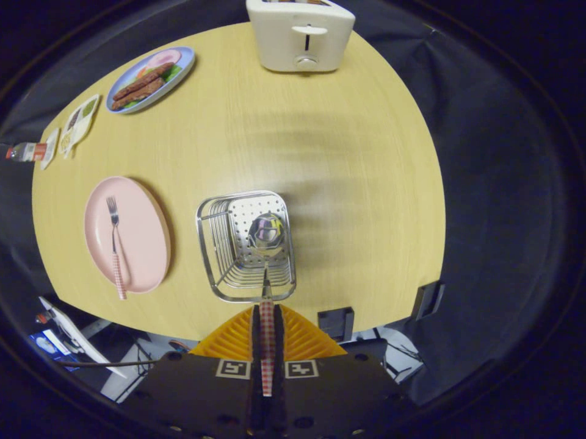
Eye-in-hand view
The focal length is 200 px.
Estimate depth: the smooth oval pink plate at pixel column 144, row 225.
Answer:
22.4cm
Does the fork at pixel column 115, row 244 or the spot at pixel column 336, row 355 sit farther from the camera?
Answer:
the fork at pixel column 115, row 244
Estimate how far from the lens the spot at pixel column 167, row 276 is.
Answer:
23.8cm
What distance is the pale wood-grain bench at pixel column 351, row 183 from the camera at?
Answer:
24.1cm
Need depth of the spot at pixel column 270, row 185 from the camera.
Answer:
23.5cm
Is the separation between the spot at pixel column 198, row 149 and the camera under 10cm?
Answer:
no
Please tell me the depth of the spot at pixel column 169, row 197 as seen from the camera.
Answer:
22.7cm
